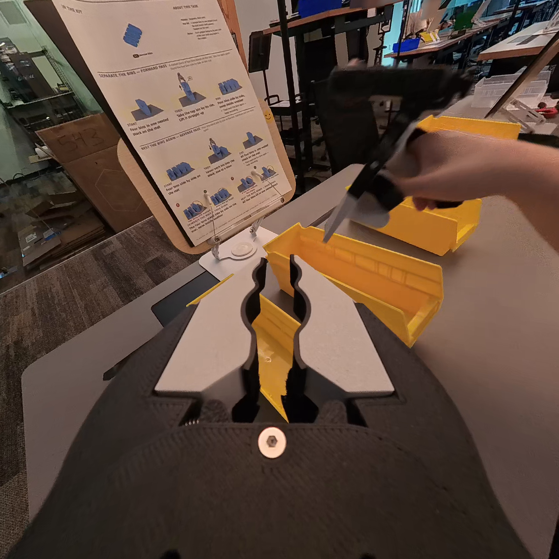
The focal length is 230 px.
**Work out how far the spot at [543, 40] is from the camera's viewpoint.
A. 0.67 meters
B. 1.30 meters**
B.

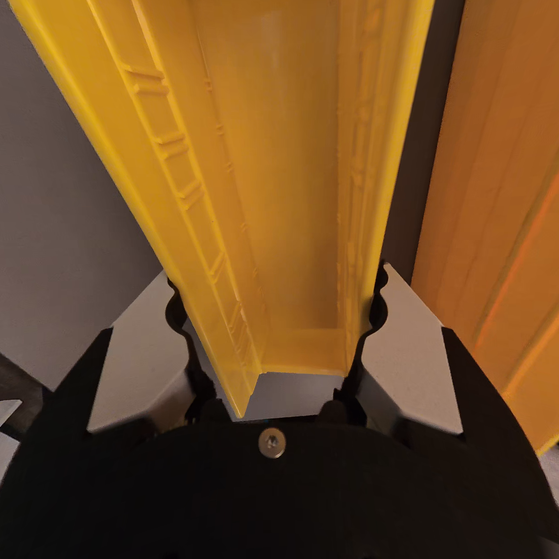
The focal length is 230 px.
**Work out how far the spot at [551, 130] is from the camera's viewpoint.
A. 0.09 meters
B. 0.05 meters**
A.

